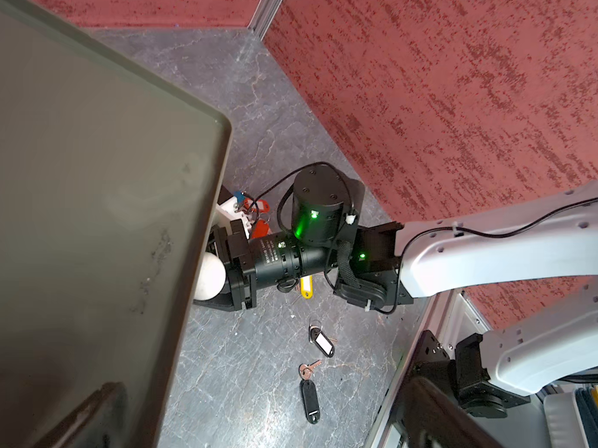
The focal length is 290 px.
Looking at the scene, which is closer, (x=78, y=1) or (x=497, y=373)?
(x=497, y=373)

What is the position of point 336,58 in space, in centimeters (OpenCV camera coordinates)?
(8.3, -36.0, 69.8)

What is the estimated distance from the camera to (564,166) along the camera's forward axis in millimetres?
574

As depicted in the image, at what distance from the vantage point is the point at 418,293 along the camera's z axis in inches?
11.98

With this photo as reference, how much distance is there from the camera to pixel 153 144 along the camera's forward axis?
16.1 cm

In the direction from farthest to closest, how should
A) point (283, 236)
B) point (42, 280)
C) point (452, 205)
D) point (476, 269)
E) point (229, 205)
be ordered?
point (452, 205)
point (229, 205)
point (283, 236)
point (476, 269)
point (42, 280)

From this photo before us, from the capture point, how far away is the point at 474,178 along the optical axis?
2.139 ft

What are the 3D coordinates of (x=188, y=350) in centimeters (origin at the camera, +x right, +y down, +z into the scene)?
(-12.8, 13.7, 32.0)

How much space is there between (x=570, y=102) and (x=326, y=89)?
0.444m

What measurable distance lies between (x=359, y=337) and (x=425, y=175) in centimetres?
38.9

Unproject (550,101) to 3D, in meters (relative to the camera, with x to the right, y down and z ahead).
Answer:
(0.418, -0.193, 0.550)

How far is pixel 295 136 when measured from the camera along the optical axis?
0.629 meters

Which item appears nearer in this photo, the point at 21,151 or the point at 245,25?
the point at 21,151

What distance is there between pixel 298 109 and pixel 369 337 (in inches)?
18.73

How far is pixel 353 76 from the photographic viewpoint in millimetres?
694

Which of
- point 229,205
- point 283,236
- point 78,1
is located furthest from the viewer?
point 78,1

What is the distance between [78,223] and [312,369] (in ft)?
1.204

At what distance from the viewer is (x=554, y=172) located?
0.585 metres

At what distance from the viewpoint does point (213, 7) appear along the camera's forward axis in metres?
0.617

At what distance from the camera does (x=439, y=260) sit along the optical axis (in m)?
0.284

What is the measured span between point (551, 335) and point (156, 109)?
1.393 feet

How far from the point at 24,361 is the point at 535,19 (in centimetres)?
73.0

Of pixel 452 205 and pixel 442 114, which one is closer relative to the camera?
pixel 442 114
